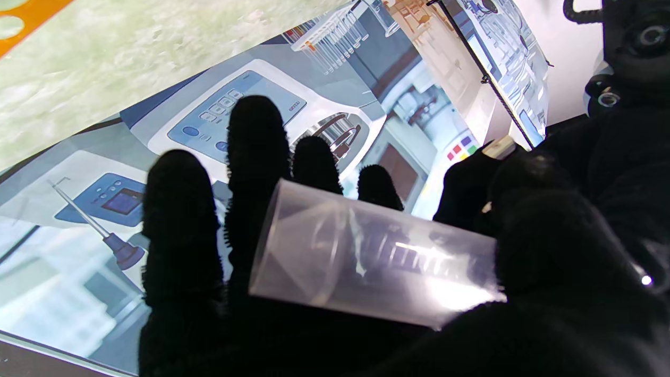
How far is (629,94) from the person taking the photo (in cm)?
13.7

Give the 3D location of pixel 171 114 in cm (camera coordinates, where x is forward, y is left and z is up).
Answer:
(60.3, 34.3, 15.6)

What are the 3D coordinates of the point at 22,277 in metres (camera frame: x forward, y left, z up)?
(0.405, 0.450, -0.128)

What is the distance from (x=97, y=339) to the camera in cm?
43.4

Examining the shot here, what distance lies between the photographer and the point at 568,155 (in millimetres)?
142

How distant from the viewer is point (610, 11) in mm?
121

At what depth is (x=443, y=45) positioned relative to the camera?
2.55 meters

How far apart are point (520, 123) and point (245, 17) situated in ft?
5.31

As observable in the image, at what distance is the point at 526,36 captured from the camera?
231.7 centimetres

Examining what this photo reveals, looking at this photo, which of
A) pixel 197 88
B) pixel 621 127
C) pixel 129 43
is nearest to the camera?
pixel 621 127

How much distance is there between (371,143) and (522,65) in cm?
168.3

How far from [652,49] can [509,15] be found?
108.00 inches

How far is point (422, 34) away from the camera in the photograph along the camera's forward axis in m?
2.37

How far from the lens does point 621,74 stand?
5.24 inches

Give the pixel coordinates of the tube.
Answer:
[365,258]

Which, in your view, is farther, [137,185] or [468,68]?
[468,68]

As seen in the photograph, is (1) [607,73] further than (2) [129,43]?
No

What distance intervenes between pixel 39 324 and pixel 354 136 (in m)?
0.80
